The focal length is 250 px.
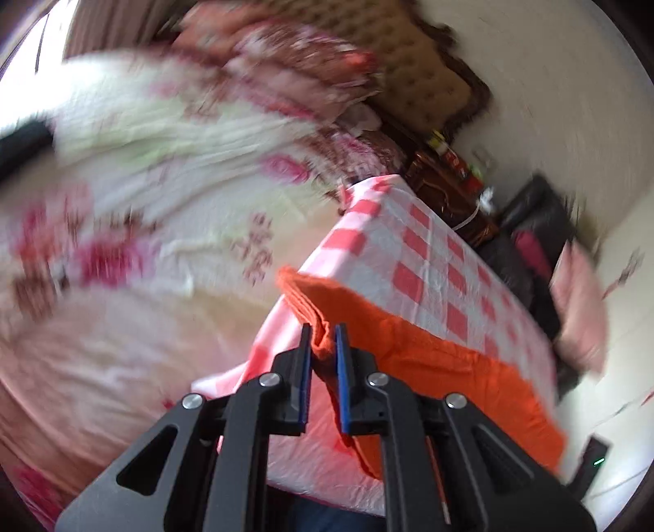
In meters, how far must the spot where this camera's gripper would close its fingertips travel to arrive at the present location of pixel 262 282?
0.284

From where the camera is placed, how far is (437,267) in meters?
0.422

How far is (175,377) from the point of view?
251 millimetres

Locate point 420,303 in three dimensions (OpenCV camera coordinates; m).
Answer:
(0.136, 0.048, 0.341)

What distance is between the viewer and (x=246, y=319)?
0.349 meters

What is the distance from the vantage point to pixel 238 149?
543mm

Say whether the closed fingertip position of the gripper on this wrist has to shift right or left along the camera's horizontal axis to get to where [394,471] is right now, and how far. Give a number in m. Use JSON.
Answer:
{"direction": "right", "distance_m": 0.017}

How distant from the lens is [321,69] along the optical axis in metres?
0.765

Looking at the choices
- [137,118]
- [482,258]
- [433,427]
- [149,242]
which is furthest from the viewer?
[482,258]

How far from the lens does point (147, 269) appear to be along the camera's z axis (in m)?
0.299

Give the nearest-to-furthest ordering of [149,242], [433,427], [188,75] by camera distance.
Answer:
[433,427] < [149,242] < [188,75]

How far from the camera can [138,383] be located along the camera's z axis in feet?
0.717

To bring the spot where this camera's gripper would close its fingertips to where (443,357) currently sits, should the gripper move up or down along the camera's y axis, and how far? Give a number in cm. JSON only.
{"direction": "down", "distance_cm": 7.6}

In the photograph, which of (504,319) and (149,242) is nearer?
(149,242)

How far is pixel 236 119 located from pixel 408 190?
1.785 ft

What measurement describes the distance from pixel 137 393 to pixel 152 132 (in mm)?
563

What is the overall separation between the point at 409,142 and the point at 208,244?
1293 millimetres

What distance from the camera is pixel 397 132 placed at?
1.262 meters

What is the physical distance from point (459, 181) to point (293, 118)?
85.6 centimetres

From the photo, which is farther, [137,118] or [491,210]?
[491,210]

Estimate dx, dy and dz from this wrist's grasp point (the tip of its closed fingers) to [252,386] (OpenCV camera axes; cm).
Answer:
(-2.4, 0.3, -5.7)

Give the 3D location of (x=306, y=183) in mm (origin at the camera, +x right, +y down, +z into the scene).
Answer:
(-47, -216, 599)

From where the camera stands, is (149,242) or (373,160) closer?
(149,242)

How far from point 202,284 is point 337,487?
30.9 centimetres

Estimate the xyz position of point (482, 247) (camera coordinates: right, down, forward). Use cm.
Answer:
(79.9, -11.6, 110.7)

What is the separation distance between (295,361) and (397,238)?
1.159 feet

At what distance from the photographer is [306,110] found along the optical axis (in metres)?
0.923
